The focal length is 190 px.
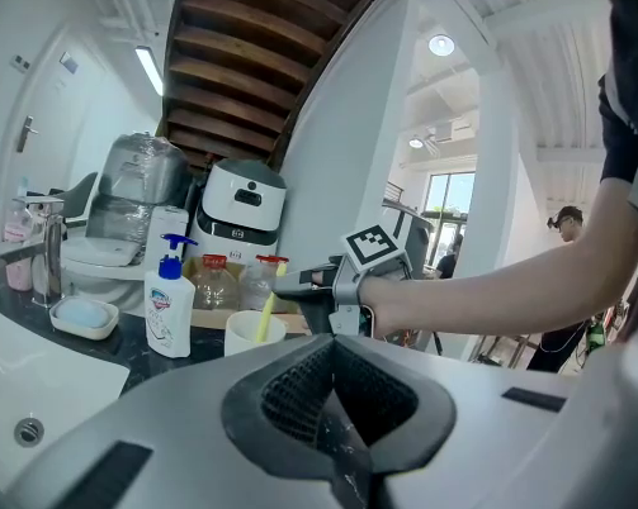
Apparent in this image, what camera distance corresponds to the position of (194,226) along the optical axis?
106.8 centimetres

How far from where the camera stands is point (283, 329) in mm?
263

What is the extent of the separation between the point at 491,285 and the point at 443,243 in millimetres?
6354

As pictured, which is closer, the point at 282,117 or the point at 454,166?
the point at 282,117

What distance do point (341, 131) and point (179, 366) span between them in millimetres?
1112

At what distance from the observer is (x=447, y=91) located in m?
3.233

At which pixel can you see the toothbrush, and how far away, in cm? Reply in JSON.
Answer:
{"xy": [264, 320], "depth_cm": 26.4}

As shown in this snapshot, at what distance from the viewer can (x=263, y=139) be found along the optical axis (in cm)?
179.9

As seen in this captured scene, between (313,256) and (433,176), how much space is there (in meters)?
6.880

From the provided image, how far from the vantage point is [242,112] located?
1.470 metres

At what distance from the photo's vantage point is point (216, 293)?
801 mm

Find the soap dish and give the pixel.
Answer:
(84, 315)

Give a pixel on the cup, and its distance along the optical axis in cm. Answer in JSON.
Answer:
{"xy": [245, 341], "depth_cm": 22.2}

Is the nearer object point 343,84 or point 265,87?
point 343,84

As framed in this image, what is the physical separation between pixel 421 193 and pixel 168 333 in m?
6.887

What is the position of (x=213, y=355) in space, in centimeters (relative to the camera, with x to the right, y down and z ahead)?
(-16.1, 15.6, 26.1)

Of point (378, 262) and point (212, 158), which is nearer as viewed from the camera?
point (378, 262)

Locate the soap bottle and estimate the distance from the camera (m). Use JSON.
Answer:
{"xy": [170, 305], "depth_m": 0.211}

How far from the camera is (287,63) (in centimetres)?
111.0

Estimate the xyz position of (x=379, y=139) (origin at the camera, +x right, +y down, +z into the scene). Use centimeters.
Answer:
(22.6, -42.9, 62.1)

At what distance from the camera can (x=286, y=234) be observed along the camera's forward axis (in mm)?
1386
